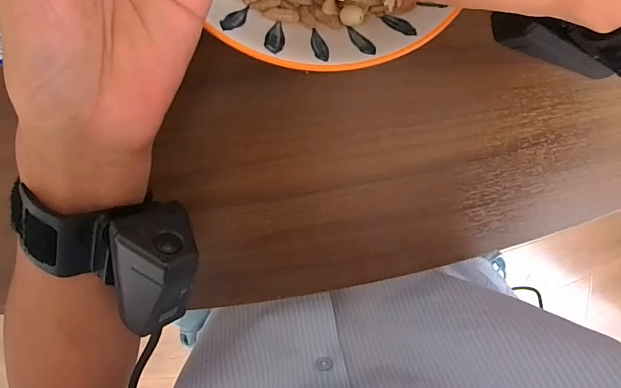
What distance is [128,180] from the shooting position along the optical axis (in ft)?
0.578

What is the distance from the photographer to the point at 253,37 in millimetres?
190

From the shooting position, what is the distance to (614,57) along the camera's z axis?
129mm

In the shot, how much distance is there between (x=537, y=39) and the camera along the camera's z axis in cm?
16.7

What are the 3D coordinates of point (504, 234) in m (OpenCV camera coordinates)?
(0.136, 0.033, 0.289)

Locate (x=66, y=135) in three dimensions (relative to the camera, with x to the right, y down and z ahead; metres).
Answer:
(-0.091, -0.017, 0.142)

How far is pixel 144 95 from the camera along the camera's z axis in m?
0.151

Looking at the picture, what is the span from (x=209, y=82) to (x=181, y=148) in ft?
0.136

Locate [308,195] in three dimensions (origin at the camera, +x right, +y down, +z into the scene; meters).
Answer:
(-0.001, 0.001, 0.258)

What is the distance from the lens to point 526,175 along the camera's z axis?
279mm

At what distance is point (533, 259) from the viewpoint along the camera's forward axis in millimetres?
1308

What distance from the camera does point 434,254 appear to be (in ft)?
0.932

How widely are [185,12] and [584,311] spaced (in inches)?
67.86

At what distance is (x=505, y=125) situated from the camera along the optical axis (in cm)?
26.7
